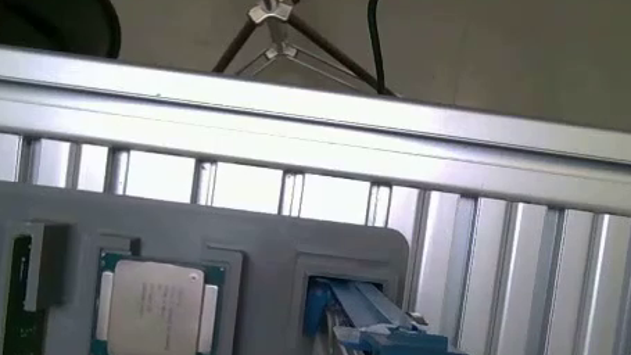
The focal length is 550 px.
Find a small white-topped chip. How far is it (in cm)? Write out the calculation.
Pixel: (157, 296)
Edges: (109, 307), (200, 318)
Span in the image = sqrt((200 - 109)^2 + (318 - 307)^2) = 92 px
Real span ≈ 3.8 cm
Depth = focal length * real span / span in the image = 550 * 3.8 / 92 = 22.7 cm
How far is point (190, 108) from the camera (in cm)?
25.0
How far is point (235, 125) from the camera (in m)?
0.250
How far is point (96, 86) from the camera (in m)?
0.247
